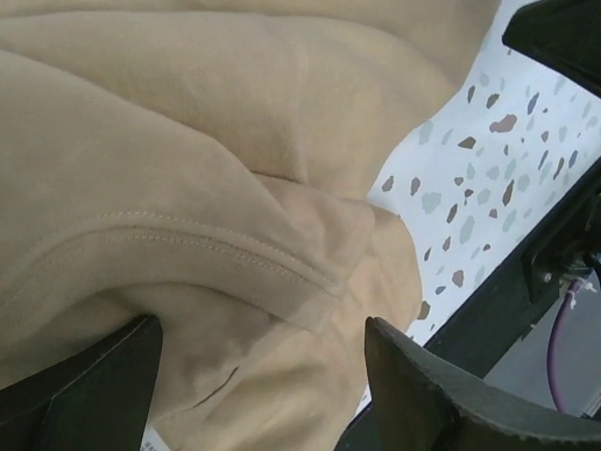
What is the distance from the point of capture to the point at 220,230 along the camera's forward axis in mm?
130

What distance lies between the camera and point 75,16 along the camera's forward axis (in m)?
0.119

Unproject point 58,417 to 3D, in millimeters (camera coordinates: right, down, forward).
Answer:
(-43, 34, 76)

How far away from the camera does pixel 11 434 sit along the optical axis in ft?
0.206

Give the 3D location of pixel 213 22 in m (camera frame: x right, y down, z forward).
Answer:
(-0.025, -0.059, 0.134)

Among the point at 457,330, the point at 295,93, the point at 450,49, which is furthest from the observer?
the point at 457,330

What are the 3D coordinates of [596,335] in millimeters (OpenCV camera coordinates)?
(387, 143, 593)

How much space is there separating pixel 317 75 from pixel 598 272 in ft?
1.334

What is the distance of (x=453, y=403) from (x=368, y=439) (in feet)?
0.978

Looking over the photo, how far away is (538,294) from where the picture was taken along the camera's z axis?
42.8cm

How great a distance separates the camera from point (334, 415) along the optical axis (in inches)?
9.11

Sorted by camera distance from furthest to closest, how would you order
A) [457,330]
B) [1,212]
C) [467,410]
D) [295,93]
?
[457,330]
[295,93]
[1,212]
[467,410]

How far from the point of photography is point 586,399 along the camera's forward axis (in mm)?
678

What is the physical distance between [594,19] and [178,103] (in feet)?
0.492

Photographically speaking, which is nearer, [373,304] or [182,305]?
[182,305]

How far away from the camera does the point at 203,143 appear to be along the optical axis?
0.407 feet

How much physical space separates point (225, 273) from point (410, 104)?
12.1 centimetres

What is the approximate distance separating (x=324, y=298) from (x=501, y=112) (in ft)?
0.706

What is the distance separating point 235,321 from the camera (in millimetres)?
149

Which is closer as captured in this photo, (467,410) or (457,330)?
(467,410)

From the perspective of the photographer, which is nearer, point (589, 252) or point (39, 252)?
point (39, 252)

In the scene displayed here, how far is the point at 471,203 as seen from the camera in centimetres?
32.2

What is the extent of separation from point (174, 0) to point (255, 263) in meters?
0.096
